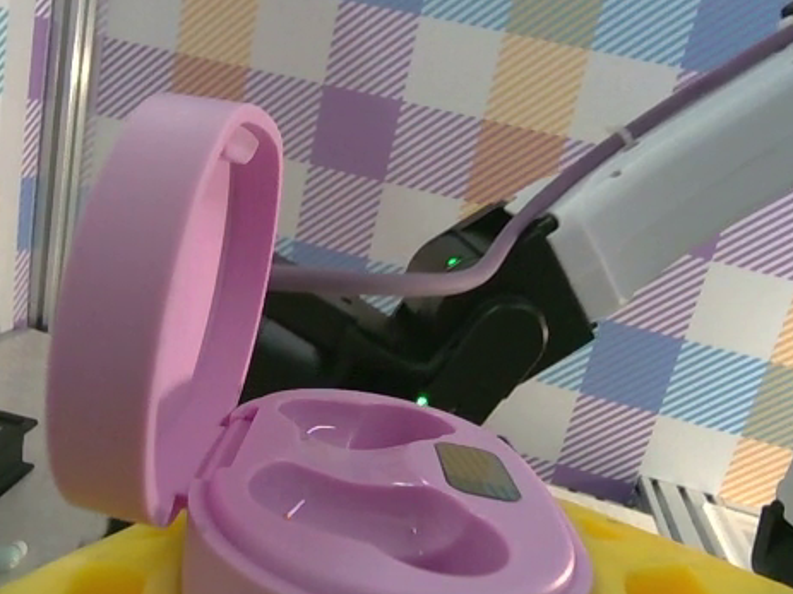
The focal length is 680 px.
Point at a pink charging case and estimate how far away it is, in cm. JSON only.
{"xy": [387, 536], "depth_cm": 6.8}
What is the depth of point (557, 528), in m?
0.069
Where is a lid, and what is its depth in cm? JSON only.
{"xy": [161, 326], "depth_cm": 5.7}
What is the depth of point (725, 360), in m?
0.706
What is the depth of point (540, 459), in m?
0.765
